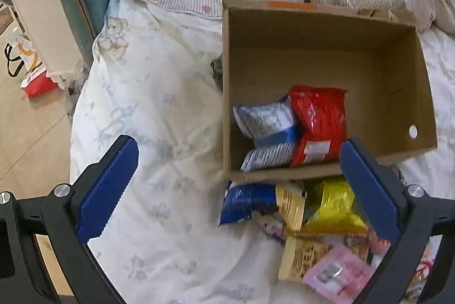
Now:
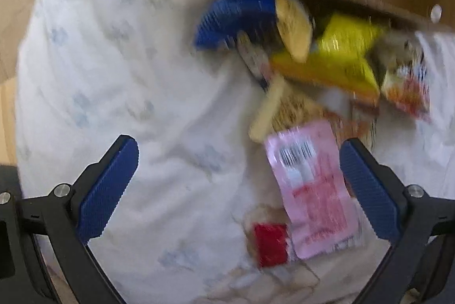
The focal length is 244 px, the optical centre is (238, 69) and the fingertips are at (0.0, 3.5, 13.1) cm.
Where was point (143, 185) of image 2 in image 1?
out of view
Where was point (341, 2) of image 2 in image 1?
[325, 176]
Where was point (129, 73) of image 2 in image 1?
[174, 242]
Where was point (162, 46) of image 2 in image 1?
[195, 222]
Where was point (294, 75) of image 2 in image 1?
[300, 234]
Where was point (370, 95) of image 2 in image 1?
[361, 232]
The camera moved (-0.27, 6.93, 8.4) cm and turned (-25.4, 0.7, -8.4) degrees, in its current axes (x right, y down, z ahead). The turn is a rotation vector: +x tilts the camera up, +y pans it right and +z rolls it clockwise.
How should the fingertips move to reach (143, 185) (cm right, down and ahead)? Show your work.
Same point in image 1: out of view, so can't triangulate
Estimated depth ~ 16.9 cm
Right of the camera ~ -7.6 cm
Down from the camera ~ 9.3 cm
Offset = (right, down, depth) - fingertips = (-7.6, 9.3, 16.9) - (0.0, 3.5, 13.1) = (-7.6, 5.8, 3.8) cm
Between the fingers? no
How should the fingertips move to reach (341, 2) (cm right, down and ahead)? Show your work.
Same point in image 1: (325, 176)
Lens distortion: too large to triangulate
Estimated depth ~ 18.2 cm
Right of the camera ~ 8.4 cm
Down from the camera ~ -5.4 cm
Offset = (right, down, depth) - fingertips = (8.4, -5.4, 18.2) - (0.0, 3.5, 13.1) = (8.4, -8.9, 5.1) cm
Between the fingers? no
